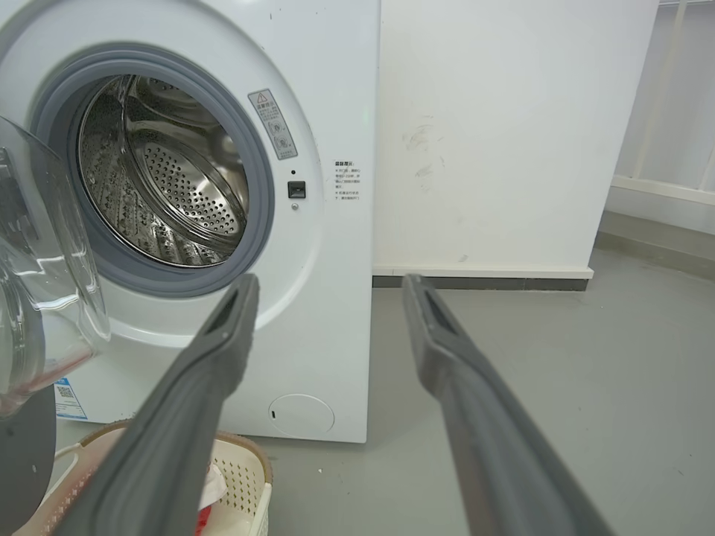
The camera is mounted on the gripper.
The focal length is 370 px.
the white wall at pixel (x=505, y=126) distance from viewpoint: 37.8 inches
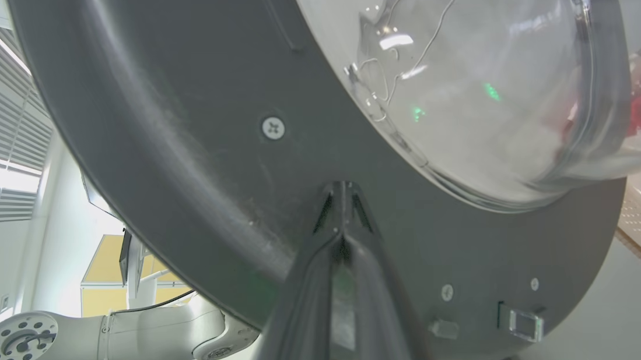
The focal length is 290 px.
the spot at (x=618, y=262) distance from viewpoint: 17.0 inches
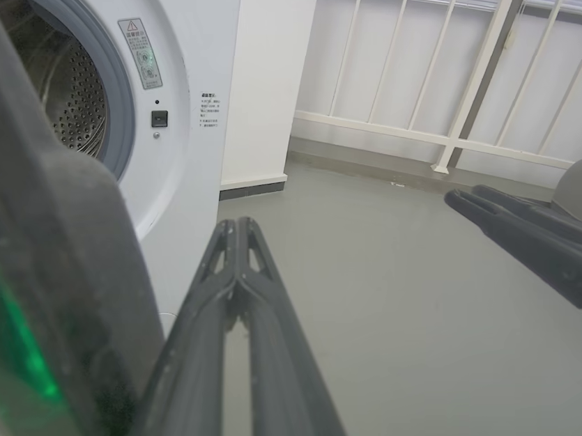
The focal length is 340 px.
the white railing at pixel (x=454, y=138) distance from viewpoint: 71.3 inches
